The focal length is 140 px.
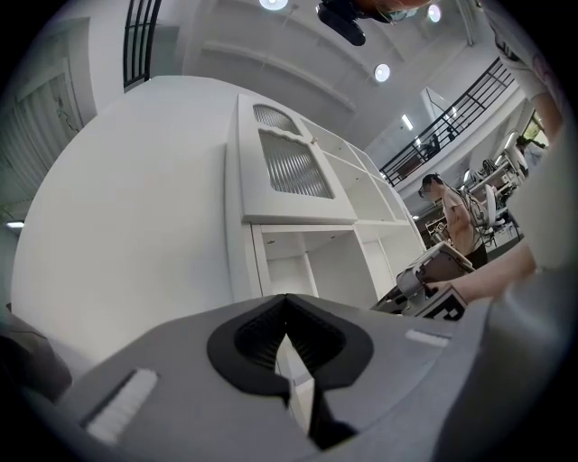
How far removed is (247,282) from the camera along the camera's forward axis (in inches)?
7.21

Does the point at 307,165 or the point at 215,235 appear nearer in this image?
the point at 307,165

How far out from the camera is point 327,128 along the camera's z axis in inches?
175.71

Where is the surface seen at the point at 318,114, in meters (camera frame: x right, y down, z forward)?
(1.064, -4.179, 3.998)

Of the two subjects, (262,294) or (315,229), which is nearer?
(262,294)

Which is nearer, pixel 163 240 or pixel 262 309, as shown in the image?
pixel 262 309

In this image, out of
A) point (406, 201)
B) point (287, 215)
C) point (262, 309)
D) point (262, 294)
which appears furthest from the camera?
point (406, 201)

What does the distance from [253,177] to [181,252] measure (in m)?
0.317

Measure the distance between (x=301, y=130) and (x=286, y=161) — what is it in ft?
0.896

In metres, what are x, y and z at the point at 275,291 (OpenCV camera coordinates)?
(-0.045, 0.203, 0.416)

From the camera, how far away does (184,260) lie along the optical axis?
0.336m

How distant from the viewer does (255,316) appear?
72 mm

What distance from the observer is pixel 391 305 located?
0.560 ft

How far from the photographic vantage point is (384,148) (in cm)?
472.6

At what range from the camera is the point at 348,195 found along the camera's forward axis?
796mm

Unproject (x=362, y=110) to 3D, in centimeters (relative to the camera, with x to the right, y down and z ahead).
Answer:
(273.4, -442.6, 371.7)

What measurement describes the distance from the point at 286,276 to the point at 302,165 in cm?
36.0

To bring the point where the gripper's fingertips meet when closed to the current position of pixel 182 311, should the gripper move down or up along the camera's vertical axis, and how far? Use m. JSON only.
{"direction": "down", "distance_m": 0.167}

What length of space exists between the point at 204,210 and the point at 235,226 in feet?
0.875

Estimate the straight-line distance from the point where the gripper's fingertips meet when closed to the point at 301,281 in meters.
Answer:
0.394

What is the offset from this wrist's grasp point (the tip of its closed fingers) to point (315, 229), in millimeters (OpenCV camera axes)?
(47, -53, 167)

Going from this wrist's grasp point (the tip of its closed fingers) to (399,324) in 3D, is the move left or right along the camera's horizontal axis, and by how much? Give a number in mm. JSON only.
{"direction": "right", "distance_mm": 50}

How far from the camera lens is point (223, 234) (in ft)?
1.408

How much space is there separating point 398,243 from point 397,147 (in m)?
6.507

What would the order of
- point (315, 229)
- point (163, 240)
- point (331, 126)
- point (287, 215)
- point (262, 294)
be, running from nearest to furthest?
point (262, 294), point (287, 215), point (315, 229), point (163, 240), point (331, 126)

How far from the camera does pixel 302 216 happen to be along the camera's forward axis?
0.823ft

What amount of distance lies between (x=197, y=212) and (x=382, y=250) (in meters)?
1.106
